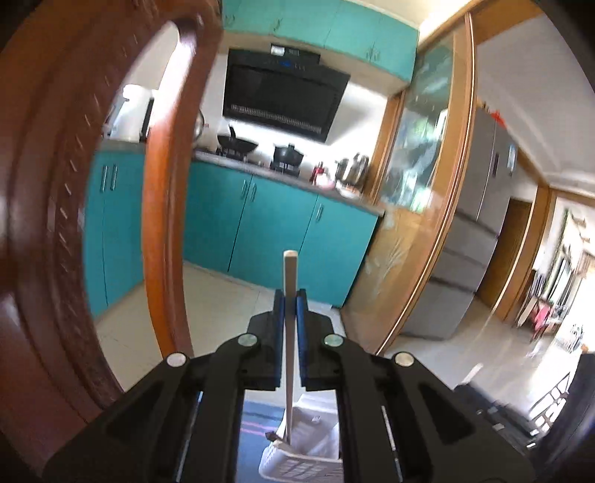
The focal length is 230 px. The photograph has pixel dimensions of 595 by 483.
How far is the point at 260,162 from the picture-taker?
1729 mm

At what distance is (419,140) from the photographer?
1098 millimetres

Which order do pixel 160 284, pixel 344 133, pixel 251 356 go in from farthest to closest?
pixel 344 133
pixel 160 284
pixel 251 356

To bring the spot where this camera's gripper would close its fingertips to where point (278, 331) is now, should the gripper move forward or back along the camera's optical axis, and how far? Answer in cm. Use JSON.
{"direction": "back", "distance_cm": 4.5}

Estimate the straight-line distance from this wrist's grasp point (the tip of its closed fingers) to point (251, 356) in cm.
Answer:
6.0

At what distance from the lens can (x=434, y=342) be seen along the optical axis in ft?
4.760

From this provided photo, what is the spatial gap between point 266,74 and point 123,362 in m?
1.877

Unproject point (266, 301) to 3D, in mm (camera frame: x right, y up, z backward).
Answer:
(-142, -400, -1461)

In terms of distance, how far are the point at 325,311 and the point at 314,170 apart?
3.592 ft

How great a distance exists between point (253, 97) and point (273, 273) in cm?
132.4

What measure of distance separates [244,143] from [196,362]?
156.7 centimetres

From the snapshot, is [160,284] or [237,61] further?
[237,61]

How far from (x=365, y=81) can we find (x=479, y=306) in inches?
142.92

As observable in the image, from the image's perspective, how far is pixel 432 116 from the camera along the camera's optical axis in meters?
0.960

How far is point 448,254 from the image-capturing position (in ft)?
4.164

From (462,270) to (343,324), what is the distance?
3.185 feet

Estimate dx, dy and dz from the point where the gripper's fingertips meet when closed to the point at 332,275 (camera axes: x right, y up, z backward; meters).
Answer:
(0.301, -0.200, -1.373)

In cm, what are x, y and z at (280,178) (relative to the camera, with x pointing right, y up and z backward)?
(-4.1, 36.9, -133.2)

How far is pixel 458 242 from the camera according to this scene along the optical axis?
124.5 cm

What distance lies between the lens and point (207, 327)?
1035 mm

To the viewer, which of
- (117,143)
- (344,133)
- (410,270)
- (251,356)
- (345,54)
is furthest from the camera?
(344,133)

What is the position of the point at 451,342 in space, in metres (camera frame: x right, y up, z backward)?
(1.435, -0.902, -1.476)

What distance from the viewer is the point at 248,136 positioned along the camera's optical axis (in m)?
1.693

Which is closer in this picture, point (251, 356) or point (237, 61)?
point (251, 356)

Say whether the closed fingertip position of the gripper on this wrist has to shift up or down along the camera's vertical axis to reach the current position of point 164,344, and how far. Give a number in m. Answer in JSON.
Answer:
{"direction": "down", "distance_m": 0.083}

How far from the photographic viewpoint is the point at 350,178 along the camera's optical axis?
5.451 feet

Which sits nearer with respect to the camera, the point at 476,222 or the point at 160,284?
the point at 160,284
